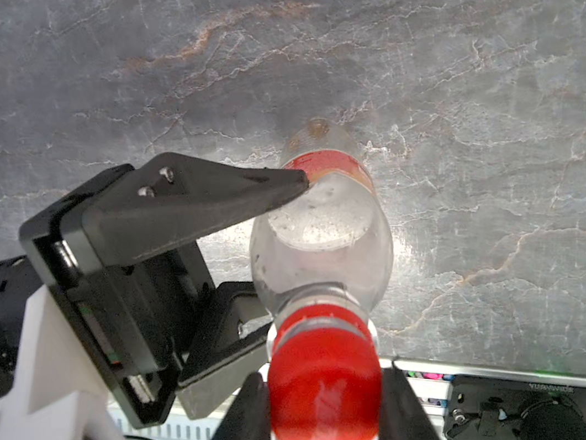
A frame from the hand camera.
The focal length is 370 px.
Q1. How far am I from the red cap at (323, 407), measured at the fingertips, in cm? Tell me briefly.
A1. The gap from the gripper tips to the red cap at (323, 407) is around 1.1 cm.

